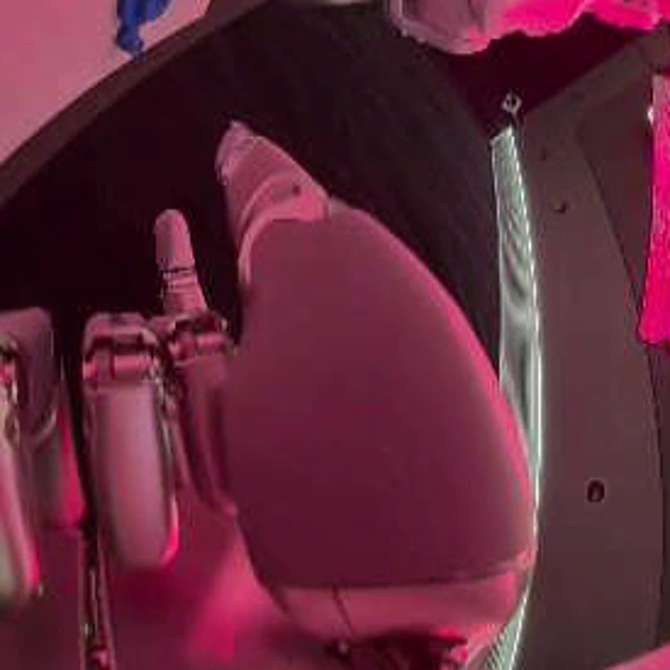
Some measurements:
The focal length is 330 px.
(1) the depth at the spot at pixel column 28, row 74? Use inches. Number only.
Solution: 4.8
(2) For this photo, is the spot at pixel column 69, row 69 or the spot at pixel column 18, row 15 closer to the camera?
Solution: spot at pixel column 18, row 15
(3) Where along the depth axis is the spot at pixel column 45, row 88, counting from the camera? Use inches. Number only.
Solution: 5.8
(4) Depth reading at the spot at pixel column 159, row 3? Use inches. Number only.
Solution: 7.3
